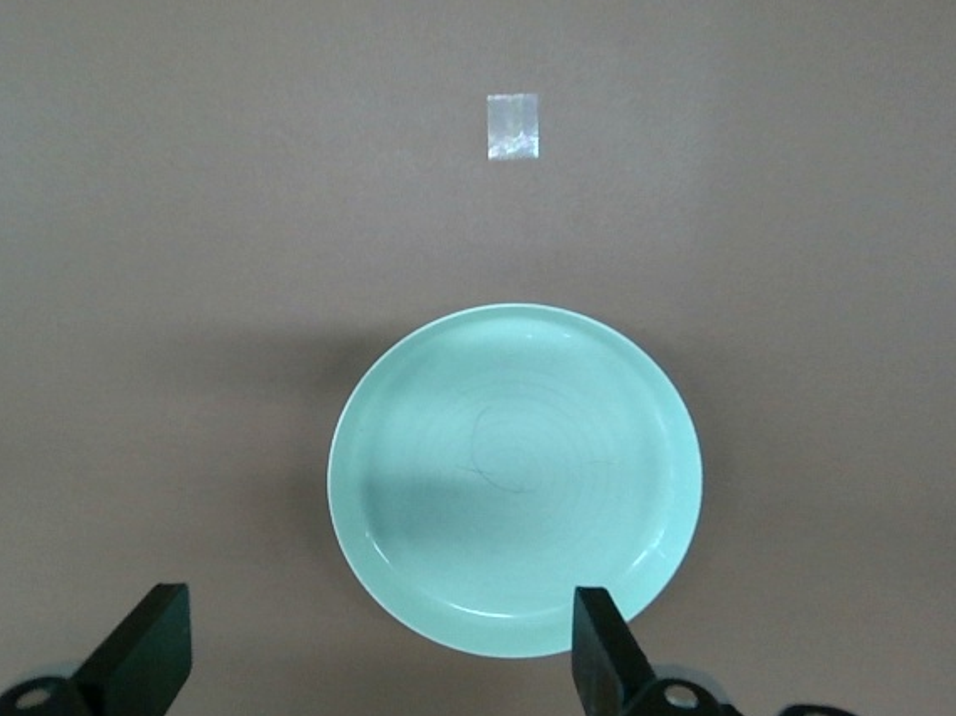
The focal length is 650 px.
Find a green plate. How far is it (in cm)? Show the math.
Pixel: (514, 453)
Endpoints: (329, 480), (700, 480)
Size in the image = 700 − 329 = 371 px
Real size ≈ 18.1 cm
Distance = focal length × real size ÷ size in the image = 650 × 18.1 ÷ 371 = 31.7 cm
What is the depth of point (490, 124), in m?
0.304
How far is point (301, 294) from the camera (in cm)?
32.3
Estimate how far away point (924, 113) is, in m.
0.294
